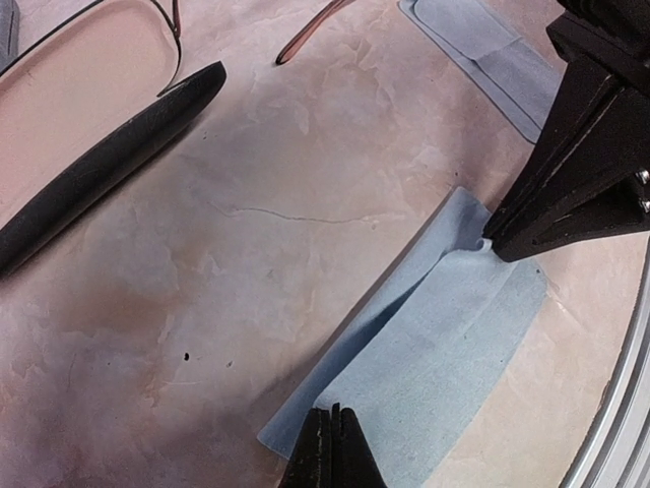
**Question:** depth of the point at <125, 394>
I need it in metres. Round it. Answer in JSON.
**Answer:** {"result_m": 0.12}

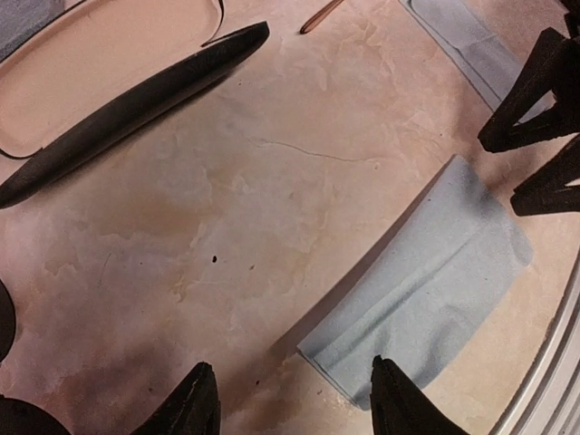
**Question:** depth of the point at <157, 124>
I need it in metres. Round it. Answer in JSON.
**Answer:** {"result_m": 0.16}

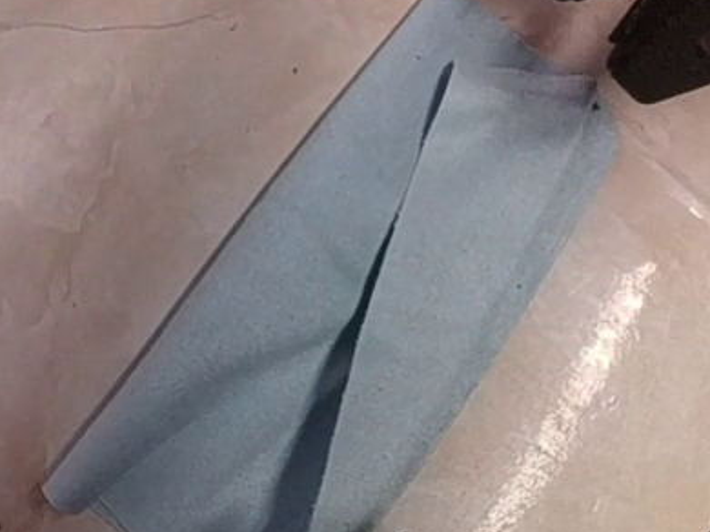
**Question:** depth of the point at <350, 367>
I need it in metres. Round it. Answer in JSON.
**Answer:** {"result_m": 0.12}

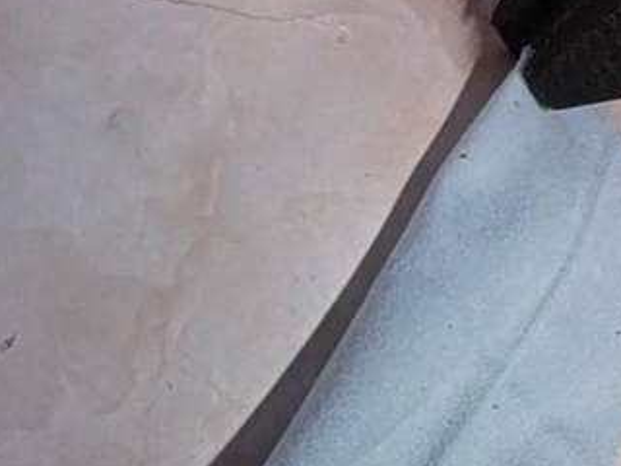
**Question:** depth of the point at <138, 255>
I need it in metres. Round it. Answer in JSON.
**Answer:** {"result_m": 0.10}

